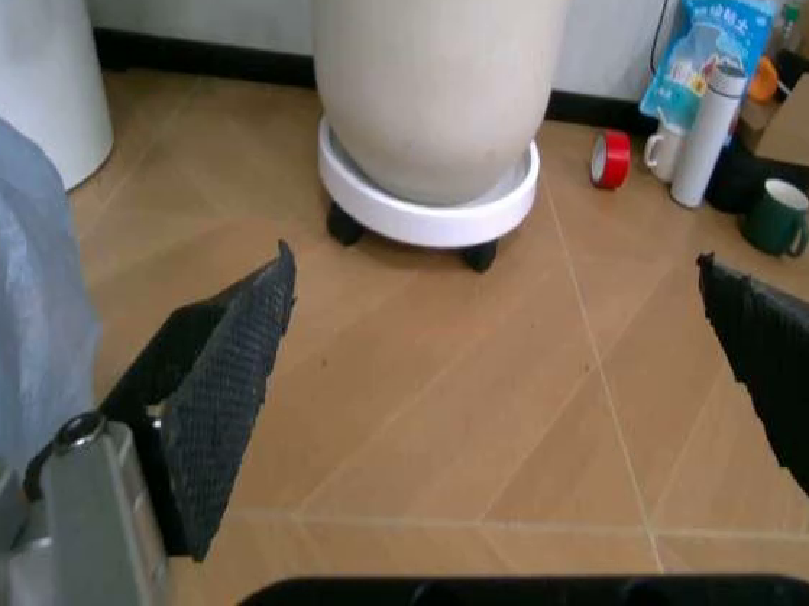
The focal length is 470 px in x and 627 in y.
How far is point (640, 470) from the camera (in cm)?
58.4
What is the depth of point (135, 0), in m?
1.036
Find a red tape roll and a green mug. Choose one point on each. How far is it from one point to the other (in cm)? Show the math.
Red tape roll: at (610, 159), depth ~ 96.4 cm
Green mug: at (779, 217), depth ~ 89.5 cm
Gap in the image plane ~ 32.1 cm
Depth gap = 96.4 - 89.5 = 6.9 cm
Total distance = sqrt(gap in the image plane**2 + depth gap**2) = sqrt(32.1**2 + 6.9**2) = 32.8 cm
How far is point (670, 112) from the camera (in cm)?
102.1
